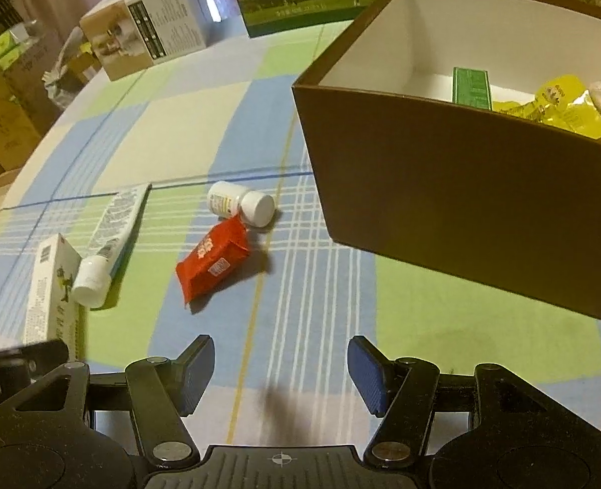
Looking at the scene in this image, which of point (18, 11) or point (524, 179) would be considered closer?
point (524, 179)

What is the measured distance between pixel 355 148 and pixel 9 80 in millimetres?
1201

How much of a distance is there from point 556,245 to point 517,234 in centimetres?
2.3

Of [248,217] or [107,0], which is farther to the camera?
[107,0]

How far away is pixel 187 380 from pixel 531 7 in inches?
15.12

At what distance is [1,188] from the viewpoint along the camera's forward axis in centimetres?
102.6

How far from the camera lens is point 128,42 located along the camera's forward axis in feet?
1.61

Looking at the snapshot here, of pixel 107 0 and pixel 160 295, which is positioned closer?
pixel 160 295

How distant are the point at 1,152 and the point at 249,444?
137.4 cm

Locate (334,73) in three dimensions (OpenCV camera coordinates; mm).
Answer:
(20, -96, 194)

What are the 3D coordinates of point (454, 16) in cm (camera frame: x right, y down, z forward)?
(15.3, -22.1, 29.4)

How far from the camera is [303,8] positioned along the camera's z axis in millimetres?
477

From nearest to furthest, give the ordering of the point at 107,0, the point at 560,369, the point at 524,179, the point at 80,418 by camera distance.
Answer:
the point at 80,418
the point at 524,179
the point at 560,369
the point at 107,0

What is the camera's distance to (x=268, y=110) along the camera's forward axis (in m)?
0.37

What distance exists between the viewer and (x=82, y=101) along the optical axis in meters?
0.53

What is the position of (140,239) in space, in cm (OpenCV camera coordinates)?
(-13.7, -0.5, 30.0)

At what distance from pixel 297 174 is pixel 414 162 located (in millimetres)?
152

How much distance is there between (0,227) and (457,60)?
0.58 metres

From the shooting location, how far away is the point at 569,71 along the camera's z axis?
0.27 m

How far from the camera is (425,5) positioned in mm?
298

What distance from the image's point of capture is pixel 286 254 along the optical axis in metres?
0.26

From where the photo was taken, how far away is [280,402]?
0.20m

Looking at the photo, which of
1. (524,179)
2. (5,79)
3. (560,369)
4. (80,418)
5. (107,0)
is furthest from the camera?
(5,79)
